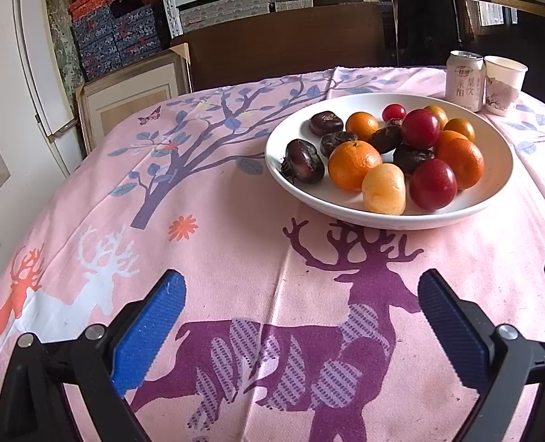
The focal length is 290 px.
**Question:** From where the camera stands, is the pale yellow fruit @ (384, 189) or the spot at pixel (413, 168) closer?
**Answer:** The pale yellow fruit @ (384, 189) is the nearer one.

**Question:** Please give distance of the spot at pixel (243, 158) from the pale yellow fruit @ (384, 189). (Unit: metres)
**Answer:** Close to 0.193 metres.

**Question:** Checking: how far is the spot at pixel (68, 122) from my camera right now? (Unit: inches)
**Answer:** About 44.1 inches.

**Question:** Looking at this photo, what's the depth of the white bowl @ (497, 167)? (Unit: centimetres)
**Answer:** About 20.7 centimetres.

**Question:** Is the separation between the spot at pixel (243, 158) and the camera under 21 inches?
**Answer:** Yes.

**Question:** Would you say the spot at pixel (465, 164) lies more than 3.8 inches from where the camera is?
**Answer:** Yes.

